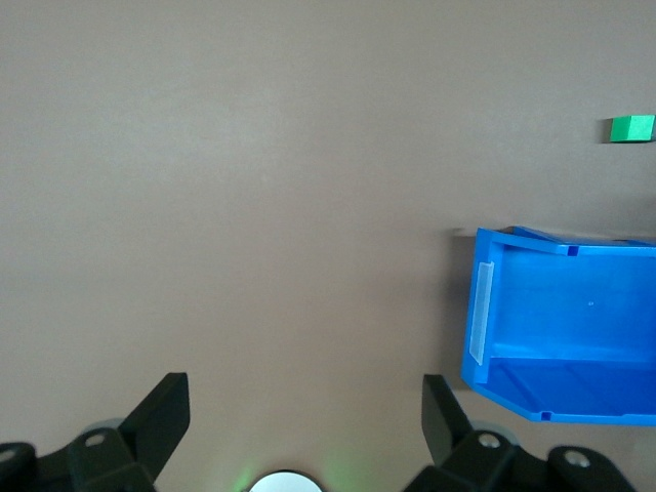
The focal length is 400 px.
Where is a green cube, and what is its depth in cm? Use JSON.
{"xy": [637, 127], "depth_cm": 55.2}
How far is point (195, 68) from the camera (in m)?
0.58
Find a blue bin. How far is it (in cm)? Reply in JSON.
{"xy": [561, 335], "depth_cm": 64.4}
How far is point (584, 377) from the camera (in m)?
0.61
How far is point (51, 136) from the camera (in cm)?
61.0
